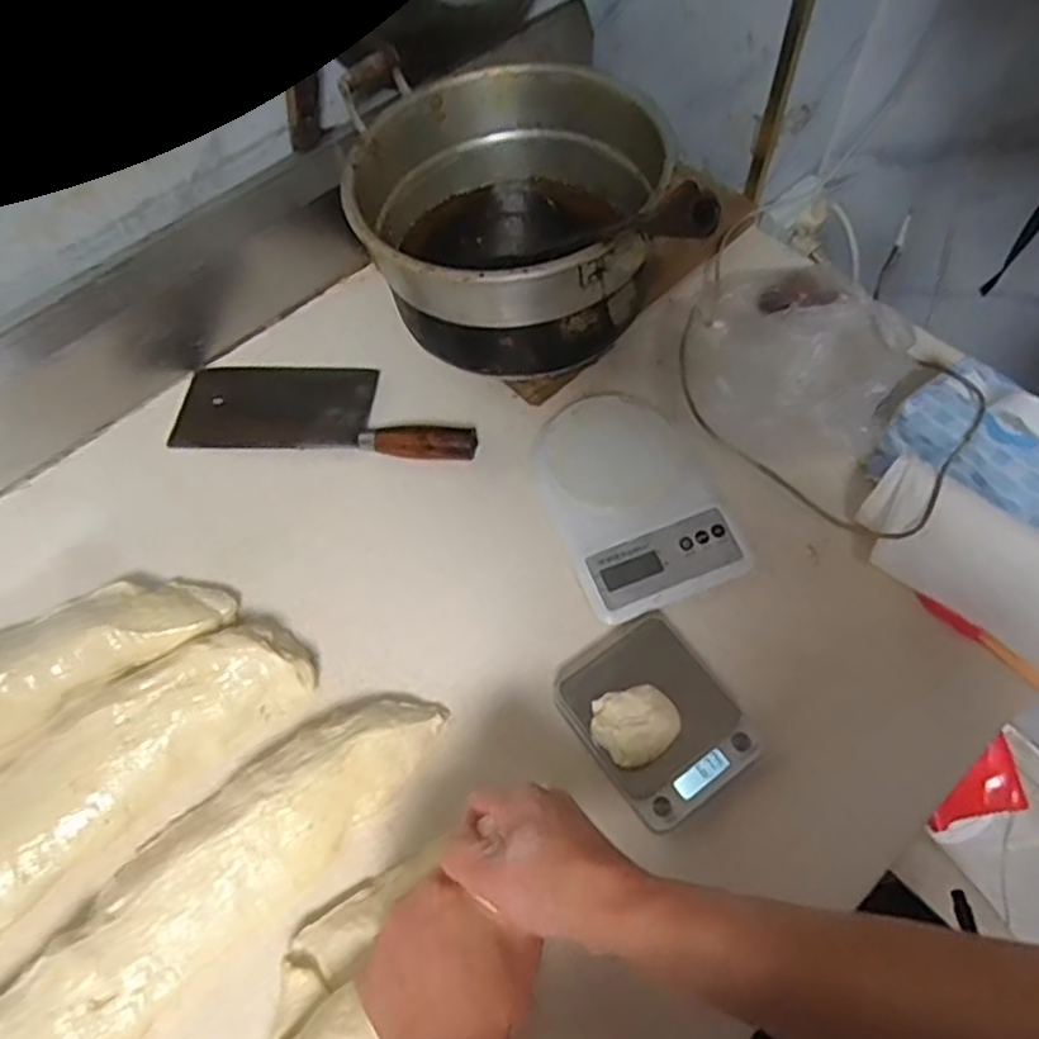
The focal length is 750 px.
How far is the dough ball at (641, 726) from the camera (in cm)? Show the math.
Opposite edges: (589, 726), (681, 726)
Actual size ~ 6.5 cm
Apparent size = 681 - 589 = 92 px
Distance from the camera = focal length * actual size / apparent size = 750 * 6.5 / 92 = 53.0 cm
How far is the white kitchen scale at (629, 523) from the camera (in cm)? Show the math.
Opposite edges: (580, 398), (681, 599)
Actual size ~ 19.7 cm
Apparent size = sqrt((681 - 580)**2 + (599 - 398)**2) = 225 px
Distance from the camera = focal length * actual size / apparent size = 750 * 19.7 / 225 = 65.7 cm
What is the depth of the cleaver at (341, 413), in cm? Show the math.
Opposite edges: (176, 417), (477, 432)
Actual size ~ 28.9 cm
Apparent size = sqrt((477 - 176)**2 + (432 - 417)**2) = 301 px
Distance from the camera = focal length * actual size / apparent size = 750 * 28.9 / 301 = 72.0 cm
